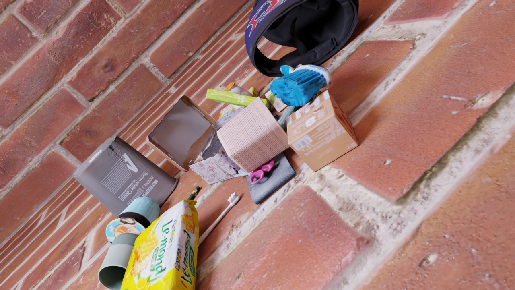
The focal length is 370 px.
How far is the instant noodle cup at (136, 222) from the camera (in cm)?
93.4
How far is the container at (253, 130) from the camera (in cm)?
71.5
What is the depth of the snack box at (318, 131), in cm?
64.9
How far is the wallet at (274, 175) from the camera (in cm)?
73.1
